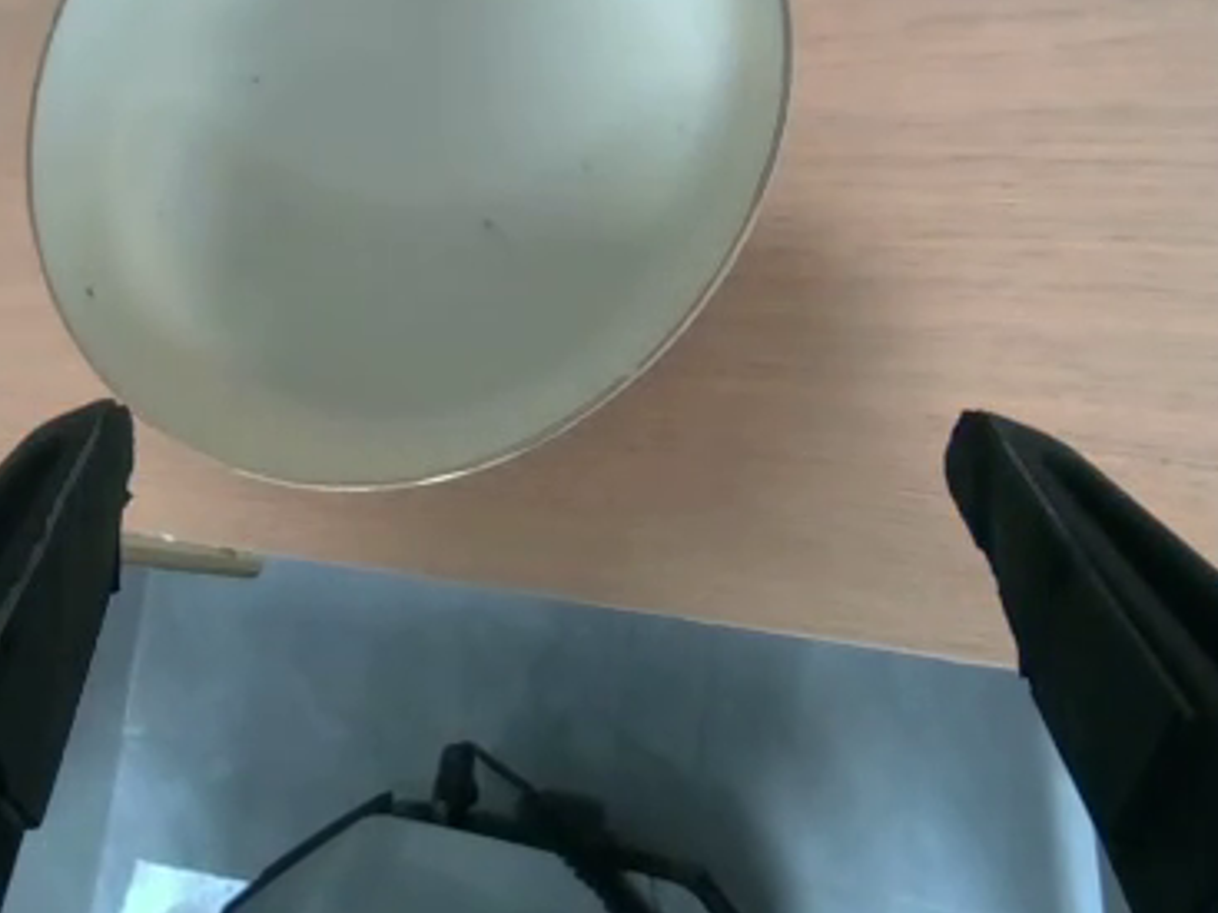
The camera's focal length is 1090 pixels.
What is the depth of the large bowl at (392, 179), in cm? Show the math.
Real size ≈ 13.6 cm
Edges: (31, 179), (768, 179)
Apparent size = 768 - 31 = 737 px
Distance from the camera = focal length × real size / apparent size = 1090 × 13.6 / 737 = 20.1 cm
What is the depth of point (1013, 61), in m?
0.202
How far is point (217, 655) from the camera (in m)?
1.039
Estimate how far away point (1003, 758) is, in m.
0.806
